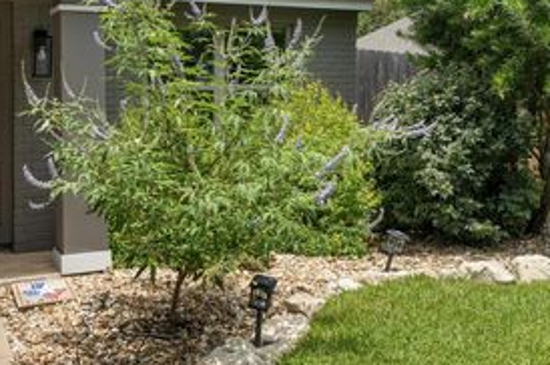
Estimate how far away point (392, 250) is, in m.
5.980
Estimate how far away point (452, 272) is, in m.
5.895
